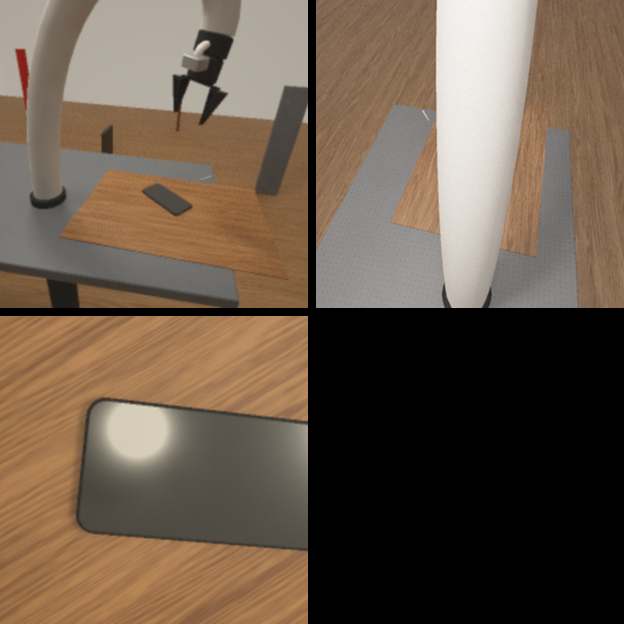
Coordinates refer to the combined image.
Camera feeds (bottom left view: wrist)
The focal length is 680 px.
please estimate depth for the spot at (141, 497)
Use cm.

about 35.2 cm

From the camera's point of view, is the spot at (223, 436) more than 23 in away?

no

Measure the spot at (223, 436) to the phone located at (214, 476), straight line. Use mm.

about 21 mm

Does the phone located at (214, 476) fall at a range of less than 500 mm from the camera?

yes

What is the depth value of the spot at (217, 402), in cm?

about 35.8 cm

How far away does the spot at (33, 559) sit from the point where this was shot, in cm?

about 35.9 cm

